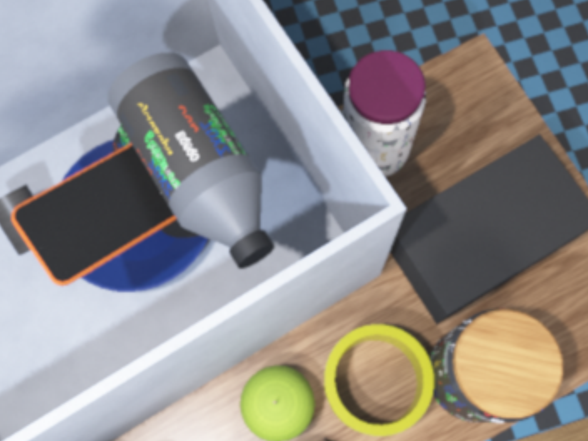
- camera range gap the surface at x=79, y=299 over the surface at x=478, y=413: 15 centimeters
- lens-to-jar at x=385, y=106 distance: 57 centimeters
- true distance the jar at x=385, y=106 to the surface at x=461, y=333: 19 centimeters
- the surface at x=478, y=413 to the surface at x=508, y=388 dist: 3 centimeters
